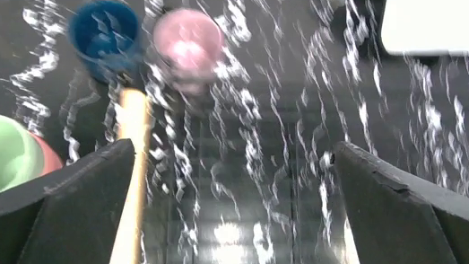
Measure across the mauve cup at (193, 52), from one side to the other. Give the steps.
Real size ≈ 9.0 cm
Edge pixels: (157, 52), (221, 52)
Size in the image = 221 - 157 = 64 px
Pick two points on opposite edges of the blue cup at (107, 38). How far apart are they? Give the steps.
Real size ≈ 9.7 cm
Edge pixels: (90, 3), (125, 73)
Size in the image = sqrt((125 - 90)^2 + (73 - 3)^2) = 78 px
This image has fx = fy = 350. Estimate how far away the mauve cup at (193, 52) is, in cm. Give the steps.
Distance from the camera = focal length * real size / size in the image = 350 * 9.0 / 64 = 49.2 cm
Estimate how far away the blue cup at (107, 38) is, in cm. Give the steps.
Distance from the camera = focal length * real size / size in the image = 350 * 9.7 / 78 = 43.5 cm
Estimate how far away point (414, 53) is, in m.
0.603
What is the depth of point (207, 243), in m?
0.450
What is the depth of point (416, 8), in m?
0.551
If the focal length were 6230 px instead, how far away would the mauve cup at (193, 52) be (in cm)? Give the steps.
Distance from the camera = focal length * real size / size in the image = 6230 * 9.0 / 64 = 876.1 cm
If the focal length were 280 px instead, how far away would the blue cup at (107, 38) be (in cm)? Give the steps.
Distance from the camera = focal length * real size / size in the image = 280 * 9.7 / 78 = 34.8 cm
